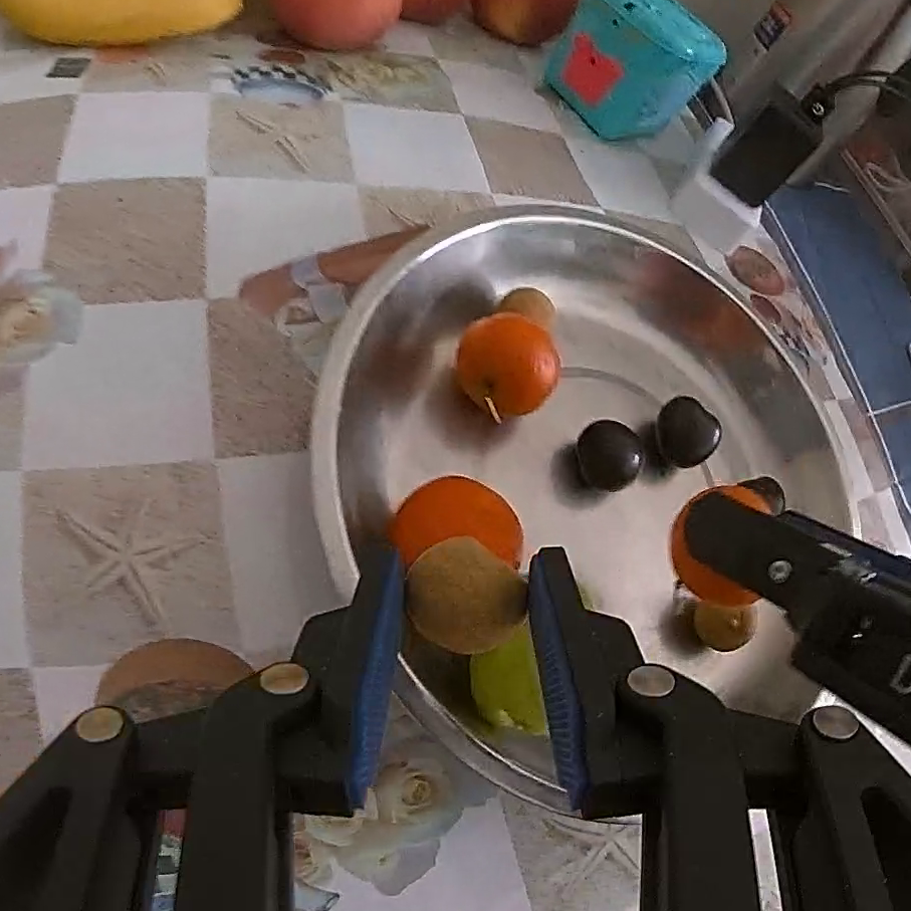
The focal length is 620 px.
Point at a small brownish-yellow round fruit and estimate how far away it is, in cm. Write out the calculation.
Position in the image: (467, 598)
Opposite edges: (416, 559), (509, 638)
Size in the image = √((509 - 416)² + (638 - 559)²) = 122 px
Physical size ≈ 2.5 cm
Depth = focal length × physical size / size in the image = 620 × 2.5 / 122 = 12.7 cm
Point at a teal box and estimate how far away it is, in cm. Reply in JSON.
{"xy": [635, 53], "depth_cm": 29.6}
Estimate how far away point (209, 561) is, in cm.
16.8
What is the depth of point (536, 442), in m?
0.23
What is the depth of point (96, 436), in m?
0.17
